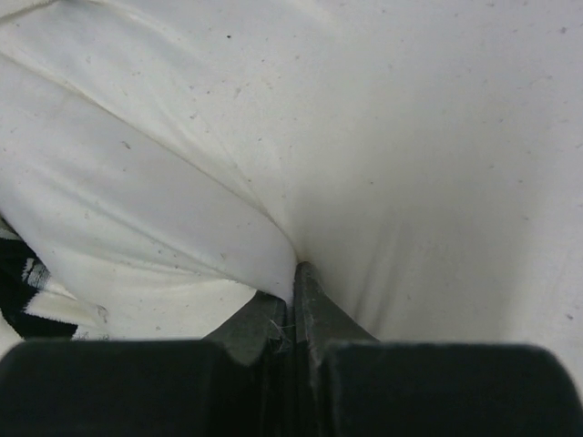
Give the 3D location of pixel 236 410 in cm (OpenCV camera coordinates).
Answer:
(-0.6, 2.1, 4.3)

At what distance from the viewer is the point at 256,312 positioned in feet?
0.310

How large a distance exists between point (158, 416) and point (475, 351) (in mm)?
26

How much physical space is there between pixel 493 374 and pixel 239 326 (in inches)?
2.45

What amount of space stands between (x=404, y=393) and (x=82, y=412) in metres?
0.025

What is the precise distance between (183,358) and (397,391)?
0.018 metres

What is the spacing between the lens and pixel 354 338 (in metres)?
0.078

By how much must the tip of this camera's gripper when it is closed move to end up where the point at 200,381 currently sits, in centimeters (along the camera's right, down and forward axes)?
(-0.8, -0.7, -11.7)

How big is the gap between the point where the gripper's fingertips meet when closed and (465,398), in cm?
12.0

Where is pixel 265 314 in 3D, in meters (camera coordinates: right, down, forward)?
(-0.006, 0.023, 0.093)

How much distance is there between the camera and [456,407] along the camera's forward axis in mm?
30

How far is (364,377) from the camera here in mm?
32

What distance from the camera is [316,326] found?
0.085m

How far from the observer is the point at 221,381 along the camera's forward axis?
35 millimetres

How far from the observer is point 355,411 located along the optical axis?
0.030 meters

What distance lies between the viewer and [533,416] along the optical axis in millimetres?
29

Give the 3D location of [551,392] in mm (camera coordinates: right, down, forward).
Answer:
(21, 14, 31)

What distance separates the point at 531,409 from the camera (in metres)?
0.030
